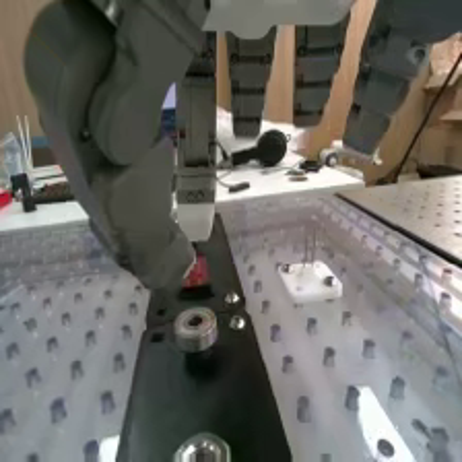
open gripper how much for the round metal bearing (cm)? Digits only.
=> 2.3
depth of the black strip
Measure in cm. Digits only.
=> 13.2
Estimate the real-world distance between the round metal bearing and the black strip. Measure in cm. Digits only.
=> 3.4
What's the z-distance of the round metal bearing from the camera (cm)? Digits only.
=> 14.7
